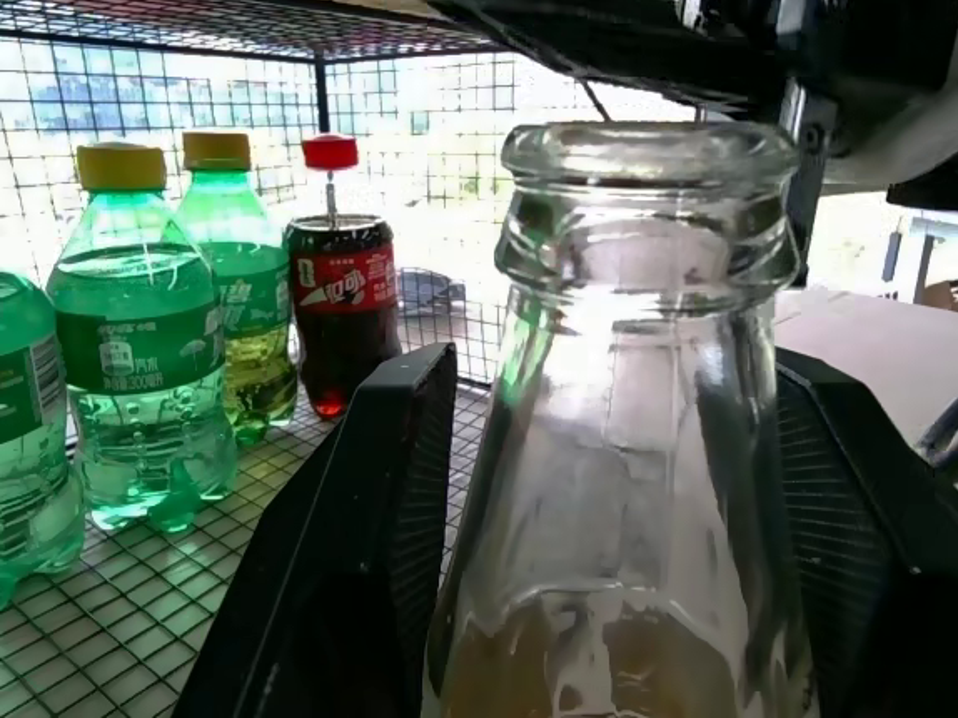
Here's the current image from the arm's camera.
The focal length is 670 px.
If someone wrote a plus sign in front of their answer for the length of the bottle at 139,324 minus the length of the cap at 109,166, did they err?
no
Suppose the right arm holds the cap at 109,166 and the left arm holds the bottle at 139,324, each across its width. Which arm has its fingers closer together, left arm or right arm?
right arm
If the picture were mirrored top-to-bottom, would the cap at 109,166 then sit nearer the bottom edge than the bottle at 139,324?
yes
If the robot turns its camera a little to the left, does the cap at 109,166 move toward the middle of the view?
yes
